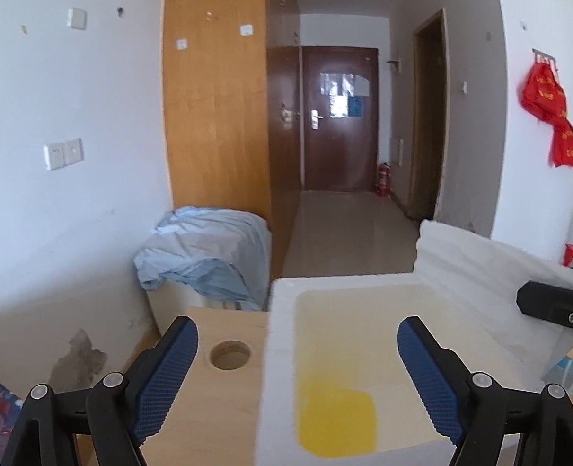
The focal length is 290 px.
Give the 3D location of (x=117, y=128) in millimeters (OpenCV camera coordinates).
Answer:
(-734, -453, 1049)

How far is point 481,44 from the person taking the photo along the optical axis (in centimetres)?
118.4

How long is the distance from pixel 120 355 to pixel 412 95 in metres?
3.221

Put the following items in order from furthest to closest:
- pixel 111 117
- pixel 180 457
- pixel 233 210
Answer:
1. pixel 233 210
2. pixel 111 117
3. pixel 180 457

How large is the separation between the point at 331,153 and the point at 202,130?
2.666 meters

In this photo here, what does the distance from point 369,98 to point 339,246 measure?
7.571ft

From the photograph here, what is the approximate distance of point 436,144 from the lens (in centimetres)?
250.6

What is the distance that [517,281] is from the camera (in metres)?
0.123

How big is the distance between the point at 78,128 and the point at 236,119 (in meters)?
0.796

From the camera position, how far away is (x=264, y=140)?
1437 millimetres

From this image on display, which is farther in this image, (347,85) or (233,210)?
(347,85)

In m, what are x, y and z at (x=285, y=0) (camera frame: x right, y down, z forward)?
(-0.030, -1.834, 1.756)

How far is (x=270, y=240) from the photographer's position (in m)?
1.611

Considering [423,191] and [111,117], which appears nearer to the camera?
[111,117]

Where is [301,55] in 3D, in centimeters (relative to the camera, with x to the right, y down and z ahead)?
(18.1, -236.2, 335.3)

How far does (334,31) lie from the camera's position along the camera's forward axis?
10.437ft

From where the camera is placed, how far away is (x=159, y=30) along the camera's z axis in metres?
1.200

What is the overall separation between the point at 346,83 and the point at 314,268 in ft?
8.817

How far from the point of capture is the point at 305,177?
156.86 inches

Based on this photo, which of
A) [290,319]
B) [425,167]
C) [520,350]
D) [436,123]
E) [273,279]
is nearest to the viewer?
[520,350]

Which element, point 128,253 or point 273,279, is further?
point 273,279

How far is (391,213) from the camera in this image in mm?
3135

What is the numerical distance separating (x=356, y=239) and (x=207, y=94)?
1.731 metres
